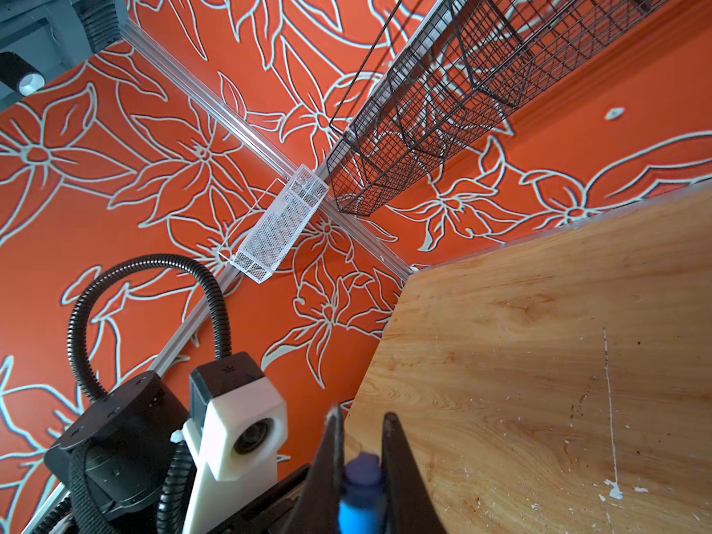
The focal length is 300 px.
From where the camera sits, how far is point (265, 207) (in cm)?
82.0

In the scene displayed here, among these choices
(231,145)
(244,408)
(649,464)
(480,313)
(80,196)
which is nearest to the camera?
(244,408)

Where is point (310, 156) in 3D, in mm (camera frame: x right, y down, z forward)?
(-119, -273, 779)

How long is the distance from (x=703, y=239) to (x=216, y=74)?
0.94 metres

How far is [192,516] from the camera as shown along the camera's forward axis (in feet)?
0.50

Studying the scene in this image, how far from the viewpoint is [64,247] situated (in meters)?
0.61

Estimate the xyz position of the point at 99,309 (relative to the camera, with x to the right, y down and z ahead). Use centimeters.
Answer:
(-51.8, 7.8, 62.1)

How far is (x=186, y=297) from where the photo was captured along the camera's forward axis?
694 millimetres

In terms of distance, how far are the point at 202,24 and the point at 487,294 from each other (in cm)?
79.2

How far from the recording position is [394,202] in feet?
2.48

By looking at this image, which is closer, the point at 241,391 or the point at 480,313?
the point at 241,391

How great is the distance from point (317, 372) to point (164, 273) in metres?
0.42

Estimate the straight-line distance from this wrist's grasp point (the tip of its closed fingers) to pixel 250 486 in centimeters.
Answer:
11.7

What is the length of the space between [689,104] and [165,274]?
3.018 ft

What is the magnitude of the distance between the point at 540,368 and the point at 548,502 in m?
0.15

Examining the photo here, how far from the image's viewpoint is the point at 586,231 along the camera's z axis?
0.49 meters

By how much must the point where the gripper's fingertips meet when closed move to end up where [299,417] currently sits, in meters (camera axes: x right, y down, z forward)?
(-0.141, 0.300, 0.661)

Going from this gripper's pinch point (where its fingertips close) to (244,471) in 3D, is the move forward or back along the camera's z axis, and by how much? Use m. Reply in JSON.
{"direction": "forward", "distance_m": 0.047}

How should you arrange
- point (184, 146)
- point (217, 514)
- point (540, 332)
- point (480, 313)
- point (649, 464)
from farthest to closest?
1. point (184, 146)
2. point (480, 313)
3. point (540, 332)
4. point (649, 464)
5. point (217, 514)

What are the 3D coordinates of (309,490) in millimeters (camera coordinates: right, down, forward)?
(-10, 45, 67)

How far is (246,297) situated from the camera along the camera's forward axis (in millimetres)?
751

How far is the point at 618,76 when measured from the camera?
1.184 ft

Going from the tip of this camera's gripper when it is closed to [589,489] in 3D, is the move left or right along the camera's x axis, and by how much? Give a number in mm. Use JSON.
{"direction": "right", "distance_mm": 237}

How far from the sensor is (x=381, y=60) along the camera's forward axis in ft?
1.61

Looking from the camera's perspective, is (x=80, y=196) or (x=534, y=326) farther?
(x=80, y=196)

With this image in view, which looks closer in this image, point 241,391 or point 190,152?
point 241,391

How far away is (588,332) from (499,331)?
0.460 ft
